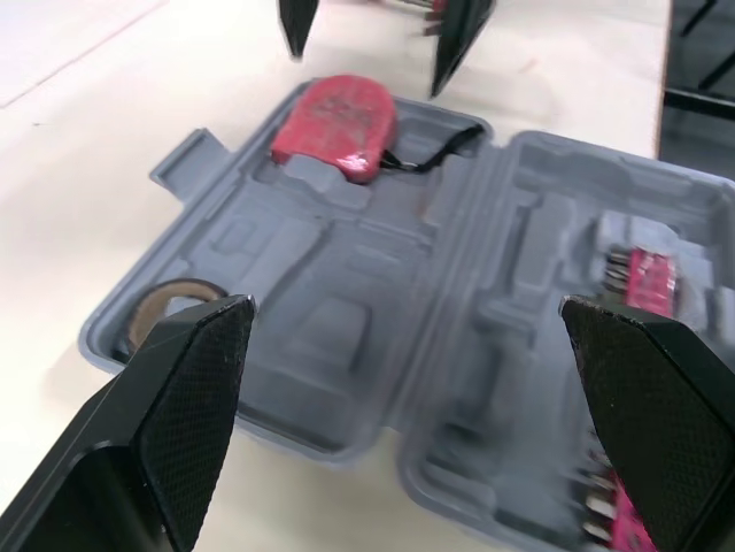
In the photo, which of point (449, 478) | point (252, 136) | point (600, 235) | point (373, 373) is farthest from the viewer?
point (252, 136)

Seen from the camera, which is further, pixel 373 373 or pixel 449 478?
pixel 373 373

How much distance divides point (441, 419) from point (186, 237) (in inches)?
5.43

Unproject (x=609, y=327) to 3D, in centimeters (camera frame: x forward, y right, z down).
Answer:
(8.5, 4.6, 1.0)

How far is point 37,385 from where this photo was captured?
0.578 feet

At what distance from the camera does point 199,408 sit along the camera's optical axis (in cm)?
7.1

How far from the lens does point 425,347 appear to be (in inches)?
6.55

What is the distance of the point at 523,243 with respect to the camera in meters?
0.200

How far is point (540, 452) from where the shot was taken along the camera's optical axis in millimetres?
157

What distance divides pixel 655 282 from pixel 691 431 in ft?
0.480

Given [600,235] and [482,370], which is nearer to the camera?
[482,370]

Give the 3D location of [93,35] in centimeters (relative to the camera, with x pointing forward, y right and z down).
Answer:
(35.7, -21.9, -19.1)

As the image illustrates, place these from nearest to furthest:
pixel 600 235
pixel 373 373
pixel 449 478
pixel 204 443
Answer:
pixel 204 443 → pixel 449 478 → pixel 373 373 → pixel 600 235

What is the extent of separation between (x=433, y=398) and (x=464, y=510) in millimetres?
36

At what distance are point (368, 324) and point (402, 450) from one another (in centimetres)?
5.6

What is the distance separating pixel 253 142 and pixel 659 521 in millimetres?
232

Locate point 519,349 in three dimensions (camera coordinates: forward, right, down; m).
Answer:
(0.178, 0.060, 0.029)

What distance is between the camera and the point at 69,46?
13.61 inches

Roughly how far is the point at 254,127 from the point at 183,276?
12.2cm

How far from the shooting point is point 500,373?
17.2cm

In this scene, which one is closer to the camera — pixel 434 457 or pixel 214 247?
pixel 434 457

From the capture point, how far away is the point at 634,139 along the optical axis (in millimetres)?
267

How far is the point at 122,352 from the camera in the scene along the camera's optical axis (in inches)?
6.88
